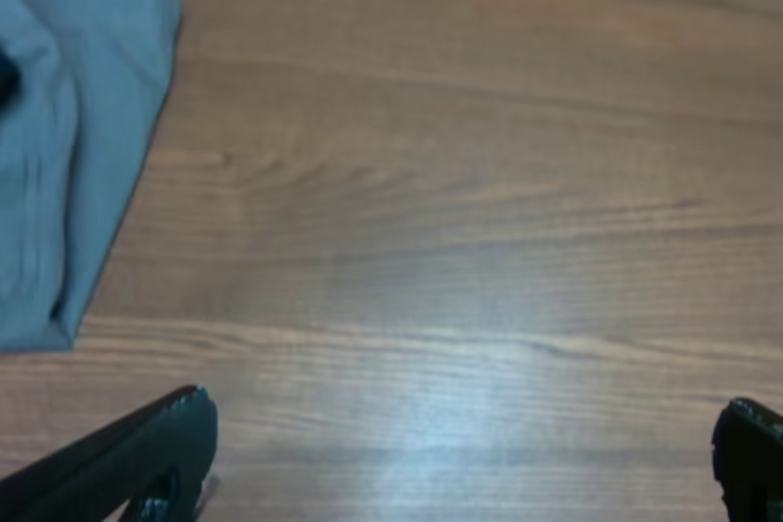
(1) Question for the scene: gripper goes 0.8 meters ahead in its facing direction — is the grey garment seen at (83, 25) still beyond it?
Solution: No
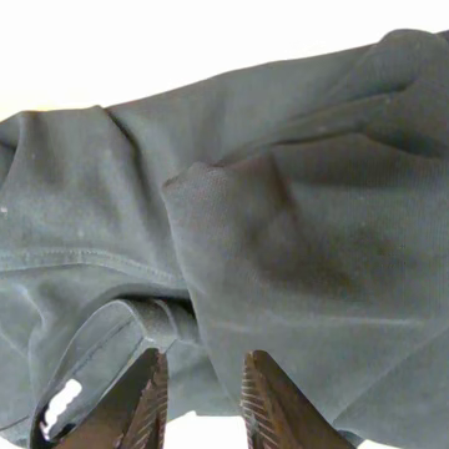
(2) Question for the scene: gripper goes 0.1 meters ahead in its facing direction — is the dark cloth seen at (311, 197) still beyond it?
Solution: No
